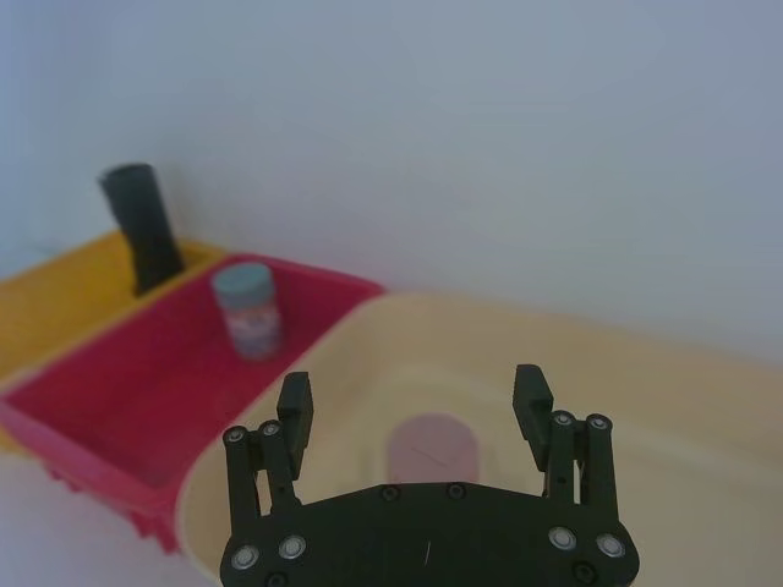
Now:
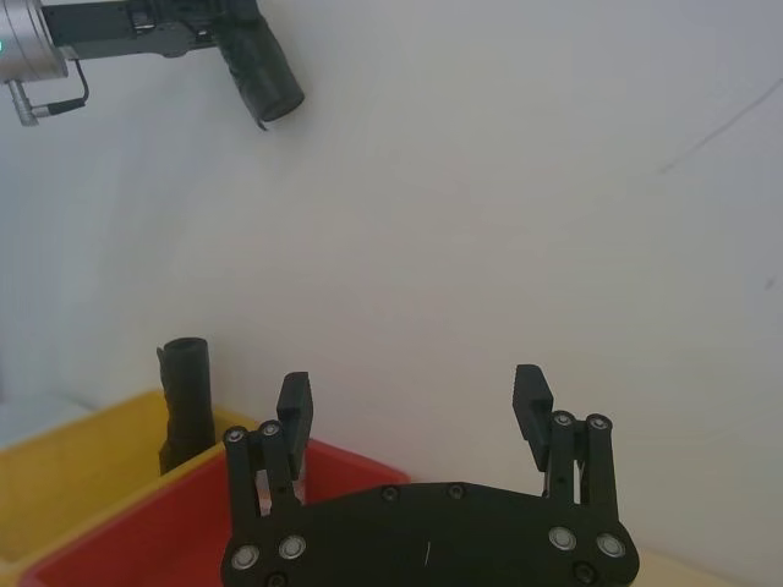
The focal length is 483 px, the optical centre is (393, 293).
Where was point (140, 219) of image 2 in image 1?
[42, 26]
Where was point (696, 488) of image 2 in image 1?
[687, 264]
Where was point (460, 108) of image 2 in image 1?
out of view
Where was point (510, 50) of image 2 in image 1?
out of view
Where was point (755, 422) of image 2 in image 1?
[764, 179]
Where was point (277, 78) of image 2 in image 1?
out of view
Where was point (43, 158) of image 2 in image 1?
out of view
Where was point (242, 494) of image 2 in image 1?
on the gripper
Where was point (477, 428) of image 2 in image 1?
[450, 226]
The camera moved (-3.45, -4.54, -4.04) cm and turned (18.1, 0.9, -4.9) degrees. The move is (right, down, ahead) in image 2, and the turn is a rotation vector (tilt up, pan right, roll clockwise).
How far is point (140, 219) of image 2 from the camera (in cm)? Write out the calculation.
Match in image 1: (42, 26)
Lens distortion: small
With the camera's turn undone = (42, 26) rotated by (-18.1, -0.9, 4.9) degrees = (88, 174)
Parallax in x = 88 - 140 = -52 px
Pixels from centre = 88 - 393 = -305 px
Depth = (focal length * move right - pixels from centre * move ahead) / parallax = (483 * (-3.45) - (-305) * (-4.04)) / (-52) = (-1666.35 - 1232.2) / (-52) = -2898.55 / (-52) = 55.7 cm
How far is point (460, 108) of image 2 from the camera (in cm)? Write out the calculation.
Match in image 1: out of view, so can't triangulate
Depth by eye ~ 36.2 cm
